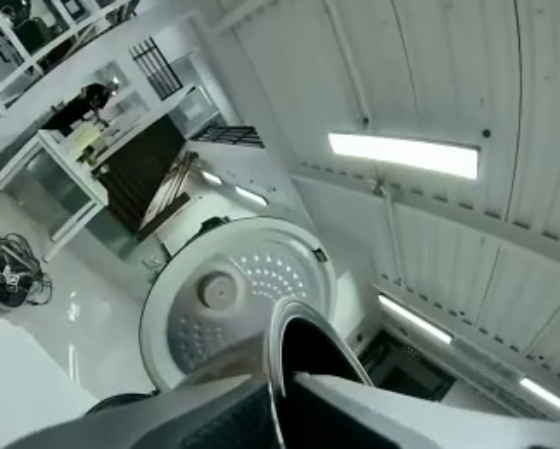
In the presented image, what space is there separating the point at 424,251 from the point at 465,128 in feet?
5.460

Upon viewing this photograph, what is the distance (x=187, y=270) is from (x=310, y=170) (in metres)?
3.321

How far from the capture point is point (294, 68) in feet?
7.897

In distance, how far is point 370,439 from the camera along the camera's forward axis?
65mm

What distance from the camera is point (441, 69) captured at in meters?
1.419

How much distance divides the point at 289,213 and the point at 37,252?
377.9 centimetres

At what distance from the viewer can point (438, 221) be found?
208.8 cm

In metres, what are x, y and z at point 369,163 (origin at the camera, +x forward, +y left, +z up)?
(2.588, -0.907, 0.638)

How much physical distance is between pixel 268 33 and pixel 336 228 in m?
2.899

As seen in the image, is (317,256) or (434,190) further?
(434,190)

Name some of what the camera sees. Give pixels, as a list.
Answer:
- inner pot [305, 351]

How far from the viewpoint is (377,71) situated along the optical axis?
179.6 cm

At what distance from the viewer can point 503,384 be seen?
105.15 inches

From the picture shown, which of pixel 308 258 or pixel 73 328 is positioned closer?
pixel 308 258

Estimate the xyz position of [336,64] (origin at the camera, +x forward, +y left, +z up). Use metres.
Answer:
(2.036, -0.471, 1.363)

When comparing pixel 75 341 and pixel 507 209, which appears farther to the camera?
pixel 507 209

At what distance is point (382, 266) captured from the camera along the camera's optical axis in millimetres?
3853

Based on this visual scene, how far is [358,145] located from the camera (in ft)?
6.337
